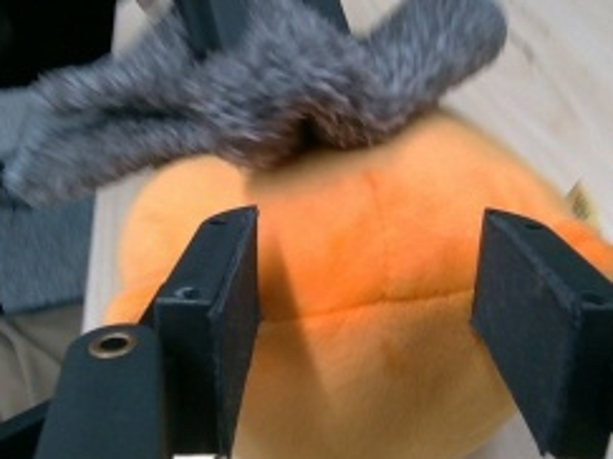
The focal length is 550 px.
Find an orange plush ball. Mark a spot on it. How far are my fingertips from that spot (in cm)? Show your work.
Where the fingertips would meet: pixel (358, 241), depth: about 11.2 cm
Orange plush ball: pixel (377, 394), depth: about 10.3 cm
Ahead = object depth - fingertip depth = 10.3 - 11.2 = -0.9 cm
Right of the fingertips: about 0.3 cm
Down from the fingertips: about 2.8 cm
Straight-line distance = sqrt(ahead^2 + right^2 + down^2) = sqrt((-0.9)^2 + 0.3^2 + 2.8^2) = 3.0 cm
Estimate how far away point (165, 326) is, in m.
0.069
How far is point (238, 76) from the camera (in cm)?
12.7
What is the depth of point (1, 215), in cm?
123.7
